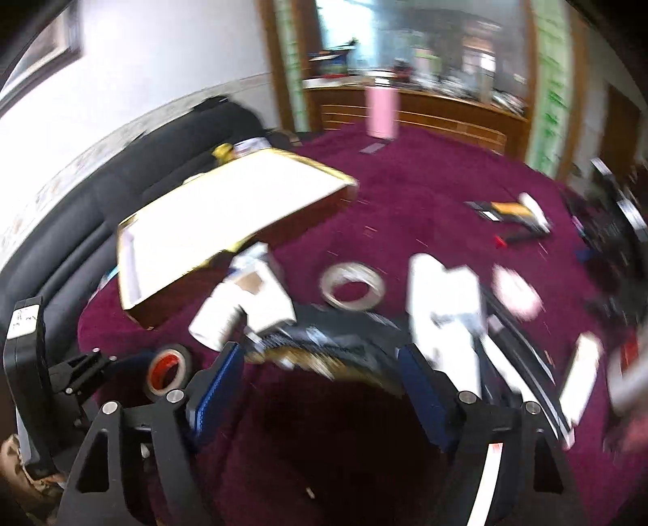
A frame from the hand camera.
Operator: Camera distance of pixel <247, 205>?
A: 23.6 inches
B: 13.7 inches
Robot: B
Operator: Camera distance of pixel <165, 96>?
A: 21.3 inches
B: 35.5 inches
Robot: B
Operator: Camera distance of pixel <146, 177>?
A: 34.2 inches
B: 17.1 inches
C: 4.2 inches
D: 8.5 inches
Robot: A
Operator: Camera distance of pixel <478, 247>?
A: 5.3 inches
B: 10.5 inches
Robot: B
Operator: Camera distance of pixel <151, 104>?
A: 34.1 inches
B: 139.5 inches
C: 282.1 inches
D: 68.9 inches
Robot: A
